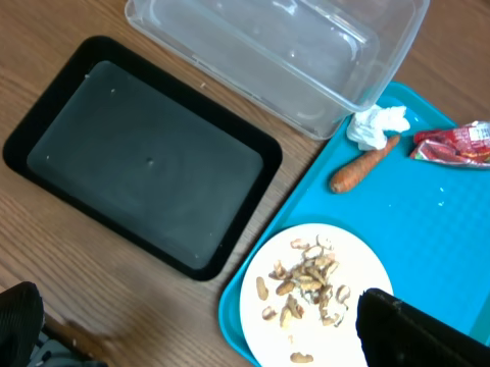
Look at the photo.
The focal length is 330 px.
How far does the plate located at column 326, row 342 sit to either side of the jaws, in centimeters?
14.6 cm to the right.
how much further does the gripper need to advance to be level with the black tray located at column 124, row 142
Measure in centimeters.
About 31.0 cm.
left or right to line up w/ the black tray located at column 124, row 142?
Left.
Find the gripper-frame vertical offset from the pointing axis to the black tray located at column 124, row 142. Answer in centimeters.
5.8 cm down.
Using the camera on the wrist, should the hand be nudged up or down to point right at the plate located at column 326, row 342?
Down.
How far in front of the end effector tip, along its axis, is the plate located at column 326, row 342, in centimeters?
About 19.3 cm.
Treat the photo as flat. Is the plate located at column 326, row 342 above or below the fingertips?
Below.
